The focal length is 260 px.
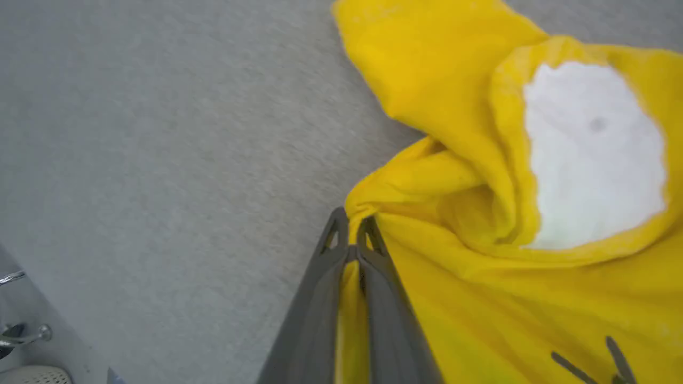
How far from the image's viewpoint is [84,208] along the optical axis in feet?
0.454

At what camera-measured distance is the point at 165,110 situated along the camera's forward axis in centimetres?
12.6

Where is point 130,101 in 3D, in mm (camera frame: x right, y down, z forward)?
(-107, -46, 131)

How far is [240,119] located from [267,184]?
0.032 meters

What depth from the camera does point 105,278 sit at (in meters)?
0.136

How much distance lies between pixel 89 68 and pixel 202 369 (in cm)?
17.0

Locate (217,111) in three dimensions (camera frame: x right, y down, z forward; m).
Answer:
(-0.057, -0.037, 0.121)

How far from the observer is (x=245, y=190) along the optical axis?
118 mm

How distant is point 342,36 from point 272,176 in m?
0.067

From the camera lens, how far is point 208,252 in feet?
0.403

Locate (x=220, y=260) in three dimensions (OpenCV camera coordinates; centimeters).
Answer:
(-5.6, 3.2, 12.2)

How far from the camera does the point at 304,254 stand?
4.48 inches

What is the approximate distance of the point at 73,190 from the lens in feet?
0.459

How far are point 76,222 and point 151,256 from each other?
0.054 meters

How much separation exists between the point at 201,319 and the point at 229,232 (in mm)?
45

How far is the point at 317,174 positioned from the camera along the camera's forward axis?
112 mm

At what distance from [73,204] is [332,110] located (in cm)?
15.4

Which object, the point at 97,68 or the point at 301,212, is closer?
the point at 301,212

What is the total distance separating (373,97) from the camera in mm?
108
